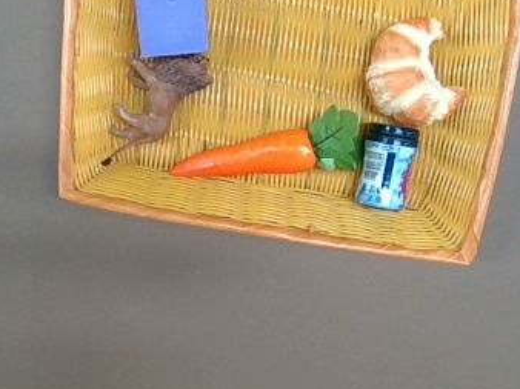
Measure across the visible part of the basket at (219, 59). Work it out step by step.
True span ~ 39.4 cm
Opposite edges: (63, 37), (509, 101)
Span in pixels = sqrt((509 - 63)**2 + (101 - 37)**2) = 451 px
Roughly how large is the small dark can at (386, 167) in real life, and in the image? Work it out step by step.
True span ~ 7.8 cm
Opposite edges: (380, 208), (394, 125)
Span in pixels = sqrt((394 - 380)**2 + (208 - 125)**2) = 84 px
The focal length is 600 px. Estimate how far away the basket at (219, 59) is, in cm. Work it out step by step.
Distance = focal length * true span / span in pixels = 600 * 39.4 / 451 = 52.4 cm
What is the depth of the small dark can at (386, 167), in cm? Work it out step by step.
Distance = focal length * true span / span in pixels = 600 * 7.8 / 84 = 55.7 cm
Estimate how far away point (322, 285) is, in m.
0.614
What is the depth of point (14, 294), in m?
0.626
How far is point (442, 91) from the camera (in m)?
0.541
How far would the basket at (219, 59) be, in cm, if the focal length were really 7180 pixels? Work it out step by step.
Distance = focal length * true span / span in pixels = 7180 * 39.4 / 451 = 627.3 cm
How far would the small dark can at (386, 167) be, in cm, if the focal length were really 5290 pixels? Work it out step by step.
Distance = focal length * true span / span in pixels = 5290 * 7.8 / 84 = 491.2 cm
